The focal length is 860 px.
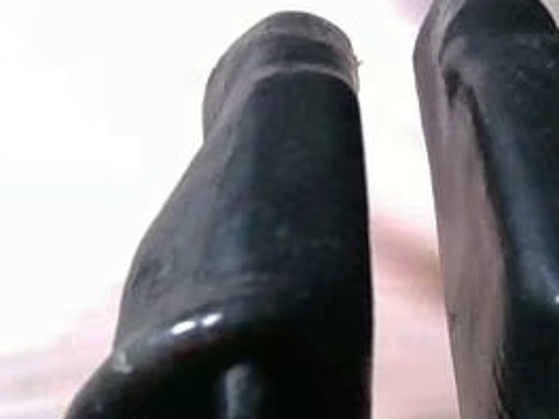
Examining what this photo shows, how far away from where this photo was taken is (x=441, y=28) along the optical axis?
0.081m

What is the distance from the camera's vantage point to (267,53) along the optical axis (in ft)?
0.253

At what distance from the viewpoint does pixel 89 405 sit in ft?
0.229

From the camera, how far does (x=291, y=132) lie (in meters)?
0.065
